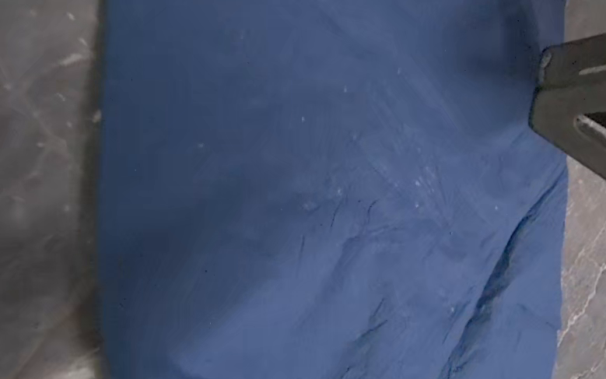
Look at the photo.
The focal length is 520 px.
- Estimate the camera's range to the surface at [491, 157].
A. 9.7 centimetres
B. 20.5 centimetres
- B. 20.5 centimetres
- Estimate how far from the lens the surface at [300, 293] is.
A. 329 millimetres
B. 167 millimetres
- B. 167 millimetres
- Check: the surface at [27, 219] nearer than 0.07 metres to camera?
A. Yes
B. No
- B. No
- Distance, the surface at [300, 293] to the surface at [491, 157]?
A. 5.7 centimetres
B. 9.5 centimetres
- B. 9.5 centimetres
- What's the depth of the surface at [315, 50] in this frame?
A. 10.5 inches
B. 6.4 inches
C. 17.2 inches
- B. 6.4 inches
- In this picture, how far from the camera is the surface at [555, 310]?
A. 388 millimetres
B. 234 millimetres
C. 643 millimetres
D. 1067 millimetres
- B. 234 millimetres
